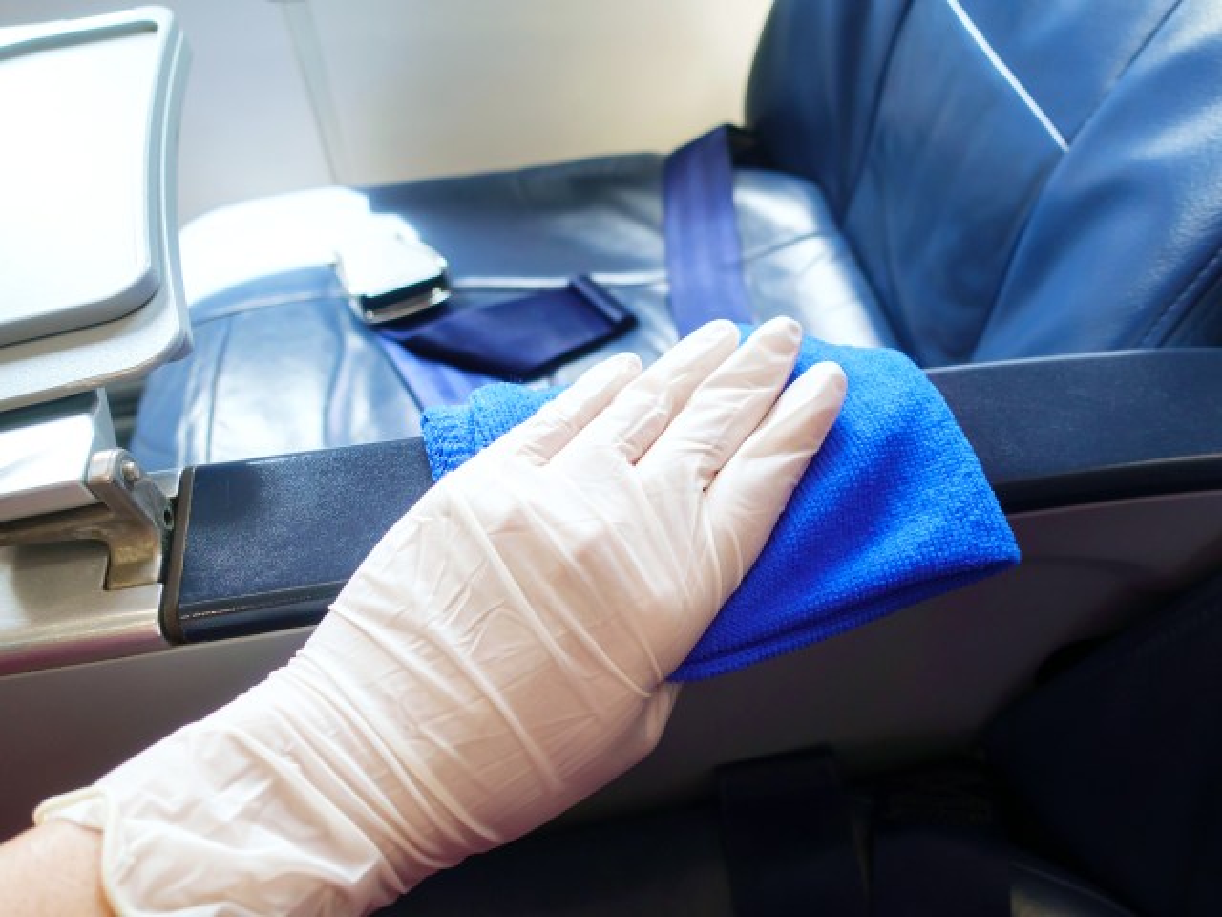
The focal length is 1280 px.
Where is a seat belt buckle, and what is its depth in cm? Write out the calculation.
Location: (390, 276)
Edges: (335, 264), (449, 287)
Apparent span = √((449 - 335)² + (287 - 264)²) = 116 px
Physical span ≈ 5.7 cm
Distance = focal length × physical span / apparent span = 1280 × 5.7 / 116 = 62.9 cm
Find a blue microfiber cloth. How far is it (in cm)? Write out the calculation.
Location: (835, 516)
Edges: (434, 470), (1012, 533)
Apparent span = √((1012 - 434)² + (533 - 470)²) = 581 px
Physical span ≈ 18.0 cm
Distance = focal length × physical span / apparent span = 1280 × 18.0 / 581 = 39.7 cm
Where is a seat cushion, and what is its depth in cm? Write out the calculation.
Location: (493, 253)
Edges: (149, 379), (831, 218)
Apparent span = √((831 - 149)² + (379 - 218)²) = 701 px
Physical span ≈ 35.0 cm
Distance = focal length × physical span / apparent span = 1280 × 35.0 / 701 = 63.9 cm
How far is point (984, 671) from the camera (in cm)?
46.6
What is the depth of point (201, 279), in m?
0.649
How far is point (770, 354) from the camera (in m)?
0.423
